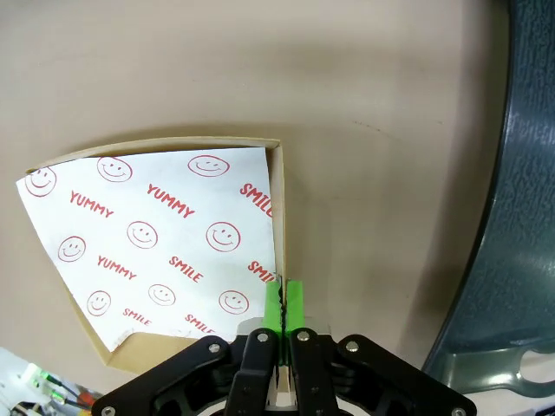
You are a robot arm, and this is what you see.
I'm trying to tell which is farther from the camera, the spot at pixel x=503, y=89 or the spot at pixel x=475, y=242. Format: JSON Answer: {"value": "spot at pixel x=475, y=242"}
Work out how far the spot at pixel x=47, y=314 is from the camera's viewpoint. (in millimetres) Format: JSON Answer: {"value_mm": 205}
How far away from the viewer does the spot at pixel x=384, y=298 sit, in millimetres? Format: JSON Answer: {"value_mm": 167}
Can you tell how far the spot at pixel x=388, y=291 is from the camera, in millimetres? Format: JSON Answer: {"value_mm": 165}
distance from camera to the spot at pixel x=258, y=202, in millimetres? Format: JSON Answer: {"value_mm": 135}
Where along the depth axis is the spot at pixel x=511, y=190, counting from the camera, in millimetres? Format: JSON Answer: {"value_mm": 128}
